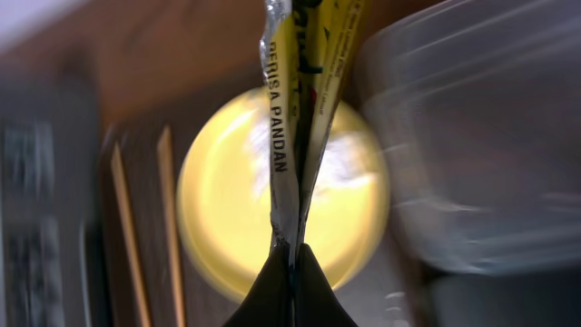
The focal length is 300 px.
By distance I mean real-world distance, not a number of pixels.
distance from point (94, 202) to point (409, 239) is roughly thirty-two centimetres
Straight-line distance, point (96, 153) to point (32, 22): twenty-five centimetres.
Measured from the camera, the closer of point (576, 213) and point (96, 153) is point (576, 213).
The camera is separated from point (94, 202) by thirty-two centimetres.
